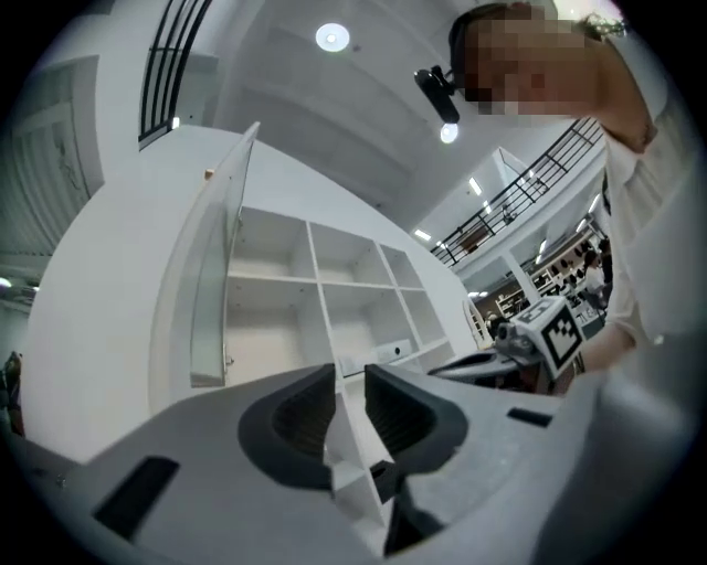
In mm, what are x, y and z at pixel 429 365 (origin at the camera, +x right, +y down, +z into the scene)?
(452, 490, 879)

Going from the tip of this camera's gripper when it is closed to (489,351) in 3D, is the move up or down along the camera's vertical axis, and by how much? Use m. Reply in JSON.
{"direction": "down", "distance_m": 0.042}

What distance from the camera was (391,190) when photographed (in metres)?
4.83

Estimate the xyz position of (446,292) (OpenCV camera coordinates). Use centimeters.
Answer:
(111.0, 11.5, 181.6)

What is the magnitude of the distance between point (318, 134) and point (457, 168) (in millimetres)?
3952

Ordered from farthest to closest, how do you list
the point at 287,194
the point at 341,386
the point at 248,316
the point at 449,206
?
the point at 449,206
the point at 287,194
the point at 248,316
the point at 341,386

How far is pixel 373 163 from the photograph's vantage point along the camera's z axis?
400.1cm

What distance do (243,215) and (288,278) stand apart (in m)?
0.34

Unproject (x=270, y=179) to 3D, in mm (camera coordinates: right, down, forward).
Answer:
(-646, -817, 1105)

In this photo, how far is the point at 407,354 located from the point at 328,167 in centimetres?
469.3

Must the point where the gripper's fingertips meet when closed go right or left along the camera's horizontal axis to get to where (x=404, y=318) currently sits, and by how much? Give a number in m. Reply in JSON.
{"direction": "right", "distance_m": 0.223}

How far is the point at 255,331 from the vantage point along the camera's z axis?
1.792 feet

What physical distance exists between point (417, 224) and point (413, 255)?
391.1 cm

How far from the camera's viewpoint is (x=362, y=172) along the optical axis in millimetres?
4157

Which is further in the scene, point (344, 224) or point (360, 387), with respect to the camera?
point (344, 224)

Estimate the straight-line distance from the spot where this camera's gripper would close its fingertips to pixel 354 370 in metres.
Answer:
0.38

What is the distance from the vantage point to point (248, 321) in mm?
545

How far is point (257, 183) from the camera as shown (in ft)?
3.26

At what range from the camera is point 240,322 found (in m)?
0.53

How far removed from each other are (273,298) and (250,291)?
89 mm

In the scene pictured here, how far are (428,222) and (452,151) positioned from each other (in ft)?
7.82

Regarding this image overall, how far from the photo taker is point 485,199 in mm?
4724

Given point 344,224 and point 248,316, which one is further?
point 344,224

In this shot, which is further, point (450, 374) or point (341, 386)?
point (341, 386)

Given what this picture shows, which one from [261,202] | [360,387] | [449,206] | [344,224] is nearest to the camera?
[360,387]

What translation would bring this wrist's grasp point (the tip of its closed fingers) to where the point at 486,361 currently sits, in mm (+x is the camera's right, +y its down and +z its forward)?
(165, 48, 60)

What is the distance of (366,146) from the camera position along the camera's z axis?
11.657 feet
